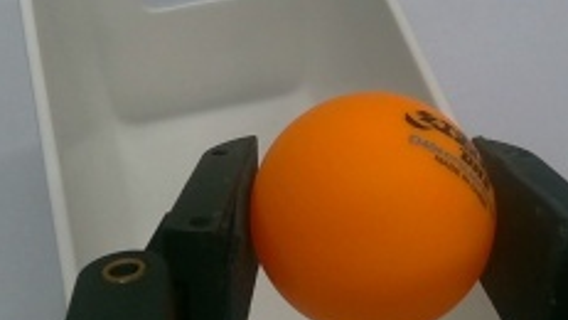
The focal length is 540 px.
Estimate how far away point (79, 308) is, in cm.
6.5
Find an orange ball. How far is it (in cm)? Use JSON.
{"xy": [372, 195], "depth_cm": 8.1}
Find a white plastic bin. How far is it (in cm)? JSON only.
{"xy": [212, 18], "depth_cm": 20.8}
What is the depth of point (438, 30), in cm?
28.0
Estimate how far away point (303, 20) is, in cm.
21.6
